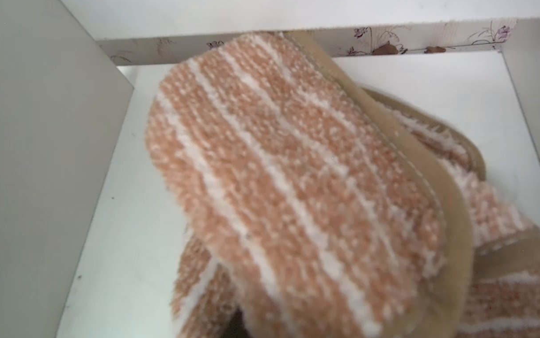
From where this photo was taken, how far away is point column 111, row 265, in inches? 4.9 inches
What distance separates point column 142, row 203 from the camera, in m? 0.132 meters
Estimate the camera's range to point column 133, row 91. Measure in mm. 153 millimeters
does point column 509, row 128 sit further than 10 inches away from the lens no
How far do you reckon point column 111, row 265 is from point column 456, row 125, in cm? 14.4 centimeters
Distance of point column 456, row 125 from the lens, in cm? 11.3 centimeters
